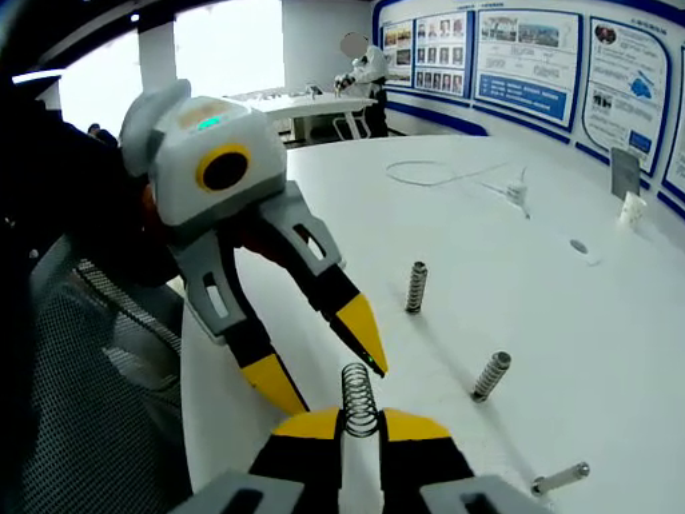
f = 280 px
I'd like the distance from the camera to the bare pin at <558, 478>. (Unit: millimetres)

97

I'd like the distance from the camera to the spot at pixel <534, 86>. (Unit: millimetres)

1607

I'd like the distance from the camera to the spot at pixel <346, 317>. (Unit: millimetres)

152

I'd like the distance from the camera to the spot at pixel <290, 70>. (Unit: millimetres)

3707

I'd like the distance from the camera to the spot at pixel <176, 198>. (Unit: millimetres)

116

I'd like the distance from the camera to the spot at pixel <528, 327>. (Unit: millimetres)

245

